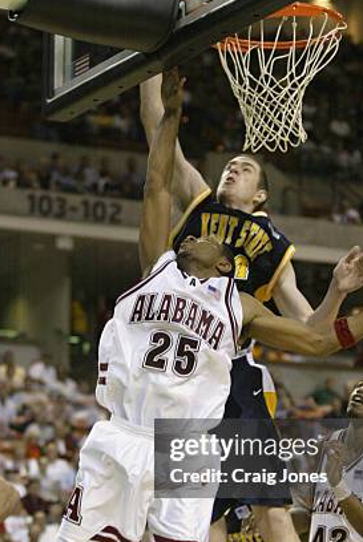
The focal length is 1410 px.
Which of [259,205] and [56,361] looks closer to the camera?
[259,205]

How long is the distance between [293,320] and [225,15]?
130 cm

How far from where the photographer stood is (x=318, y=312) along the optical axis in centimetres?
627

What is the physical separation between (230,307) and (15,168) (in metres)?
14.7

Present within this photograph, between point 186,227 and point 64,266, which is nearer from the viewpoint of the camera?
point 186,227

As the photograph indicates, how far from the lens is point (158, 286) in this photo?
5916 millimetres

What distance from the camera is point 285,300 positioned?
678cm

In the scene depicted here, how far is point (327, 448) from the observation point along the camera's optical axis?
652 centimetres

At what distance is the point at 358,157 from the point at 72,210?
17.2 feet

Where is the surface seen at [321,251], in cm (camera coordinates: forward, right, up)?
(2064, 205, 28)

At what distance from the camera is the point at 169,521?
5.66 meters

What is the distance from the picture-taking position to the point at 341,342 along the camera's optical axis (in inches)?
231

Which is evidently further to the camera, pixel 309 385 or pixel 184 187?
pixel 309 385

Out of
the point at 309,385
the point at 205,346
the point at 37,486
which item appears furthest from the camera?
the point at 309,385

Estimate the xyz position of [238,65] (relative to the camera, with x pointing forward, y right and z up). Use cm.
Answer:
(747, 30, 108)

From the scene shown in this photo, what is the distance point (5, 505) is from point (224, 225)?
1.69m

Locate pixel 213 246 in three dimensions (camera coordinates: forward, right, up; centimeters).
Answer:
(606, 14, 11)

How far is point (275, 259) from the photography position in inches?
265

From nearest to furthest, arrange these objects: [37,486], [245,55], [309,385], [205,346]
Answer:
[205,346], [245,55], [37,486], [309,385]

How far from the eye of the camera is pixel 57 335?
2081 cm

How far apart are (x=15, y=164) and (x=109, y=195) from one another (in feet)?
4.87

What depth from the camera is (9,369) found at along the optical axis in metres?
17.7

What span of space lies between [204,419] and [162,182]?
1.08 metres
